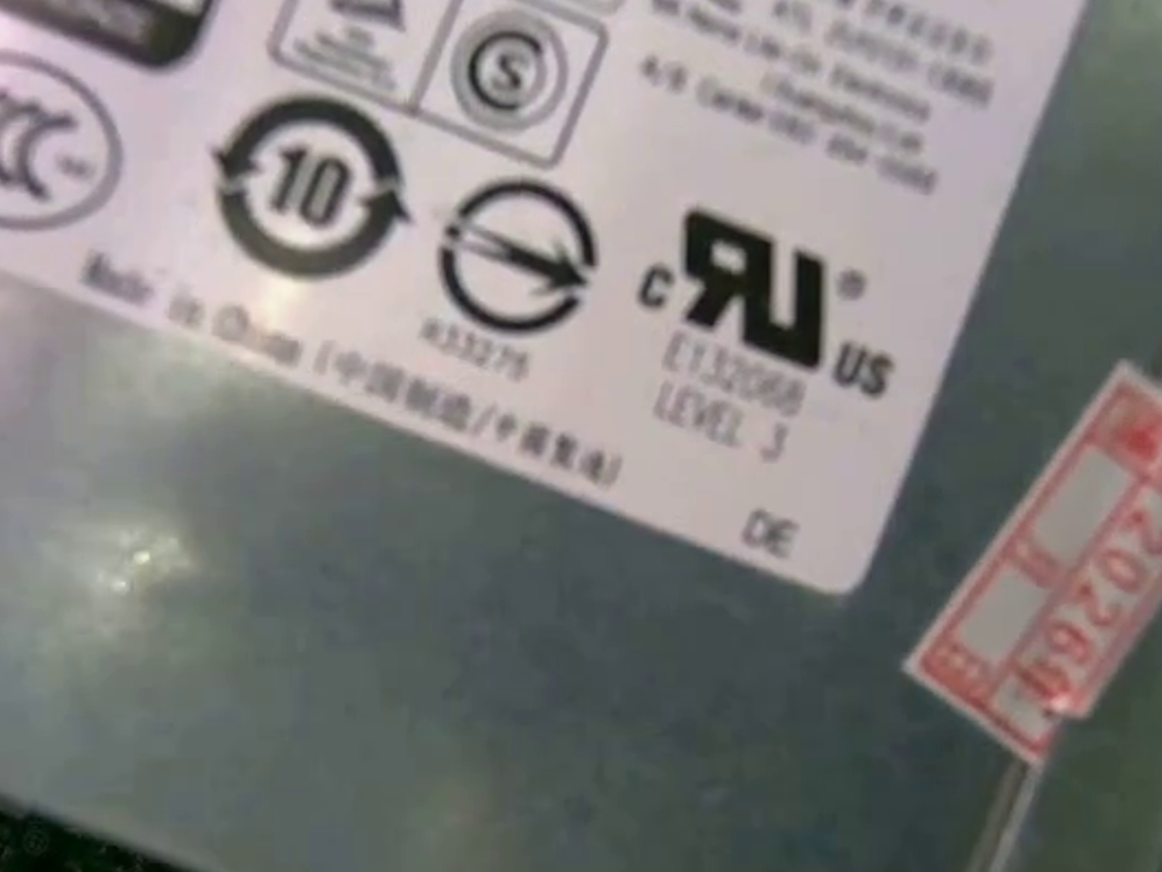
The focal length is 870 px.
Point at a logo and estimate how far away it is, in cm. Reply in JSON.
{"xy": [23, 152], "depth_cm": 3.3}
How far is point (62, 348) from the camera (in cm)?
3.3
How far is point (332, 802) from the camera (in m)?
0.033
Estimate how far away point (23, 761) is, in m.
0.033
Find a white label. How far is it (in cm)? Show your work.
Position in the image: (649, 251)
Edge pixels: (9, 271), (980, 271)
Size in pixels = 980 - 9 = 971 px
Real size ≈ 3.7 cm
Depth = focal length * real size / size in pixels = 870 * 3.7 / 971 = 3.3 cm
